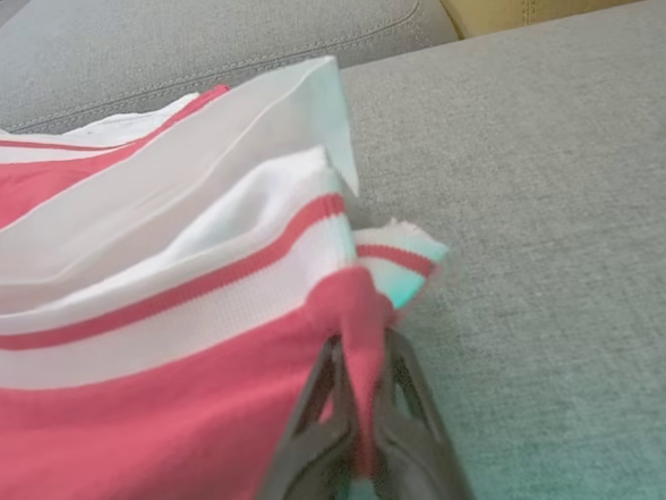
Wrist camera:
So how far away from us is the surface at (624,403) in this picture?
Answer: approximately 10.9 centimetres
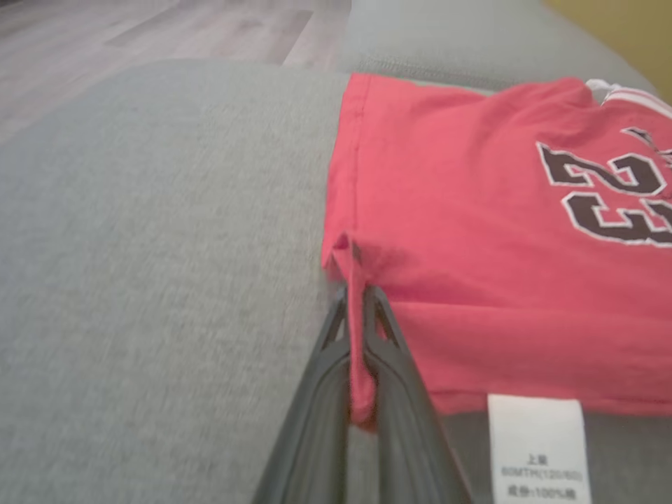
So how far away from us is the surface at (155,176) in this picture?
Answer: approximately 20.6 centimetres
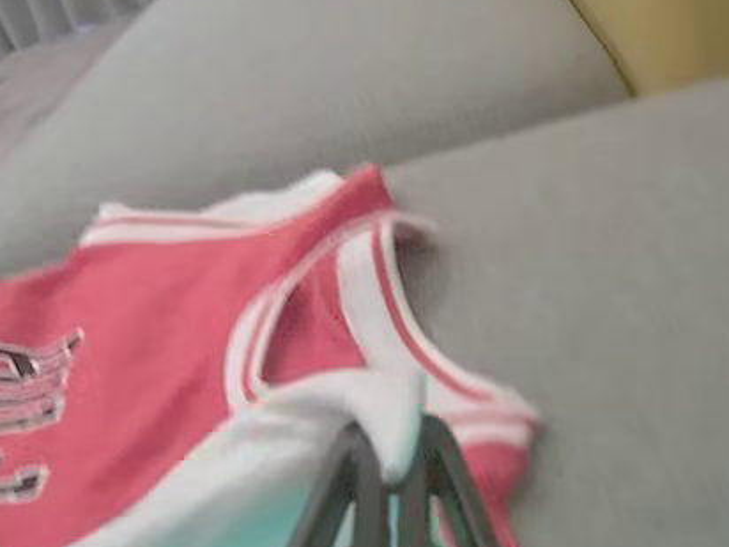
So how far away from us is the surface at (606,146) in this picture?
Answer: approximately 38.5 centimetres
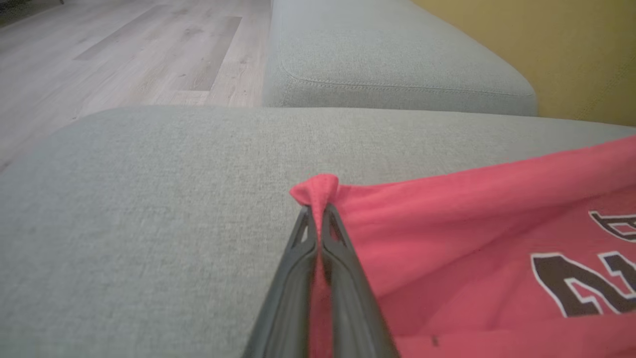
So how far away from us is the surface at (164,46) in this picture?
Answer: approximately 132.2 centimetres
